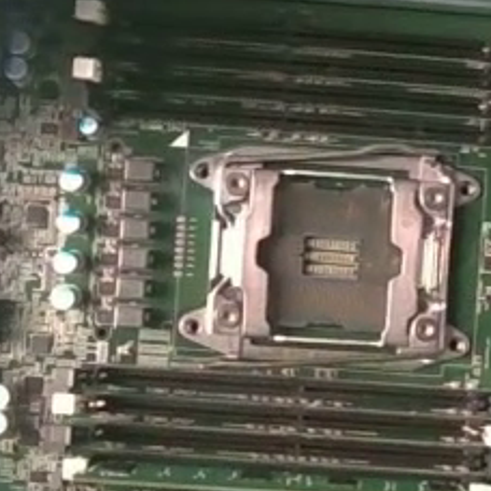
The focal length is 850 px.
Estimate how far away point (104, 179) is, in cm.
30.5
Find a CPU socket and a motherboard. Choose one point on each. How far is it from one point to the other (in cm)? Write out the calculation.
CPU socket: pixel (326, 240), depth ≈ 30.4 cm
Motherboard: pixel (283, 263), depth ≈ 30.3 cm
Gap across the image ≈ 1.8 cm
Depth gap = 30.4 − 30.3 = 0.1 cm
Total distance = √(gap across the image² + depth gap²) = √(1.8² + 0.1²) = 1.8 cm
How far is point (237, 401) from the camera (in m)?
0.304
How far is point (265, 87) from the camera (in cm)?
30.4
